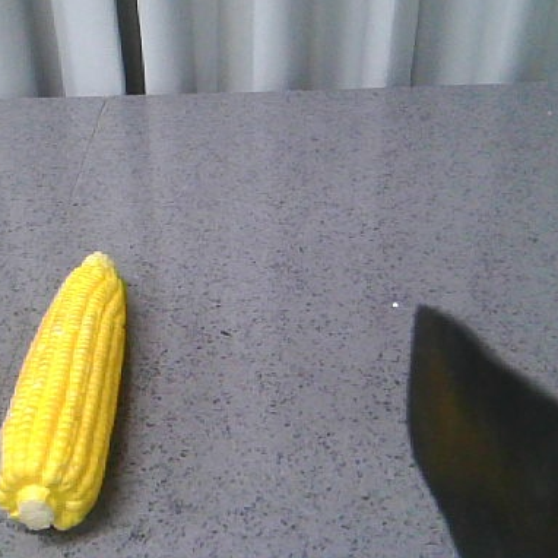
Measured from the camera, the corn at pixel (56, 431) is 12.4 inches away.
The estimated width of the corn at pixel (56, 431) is 1.9 inches.
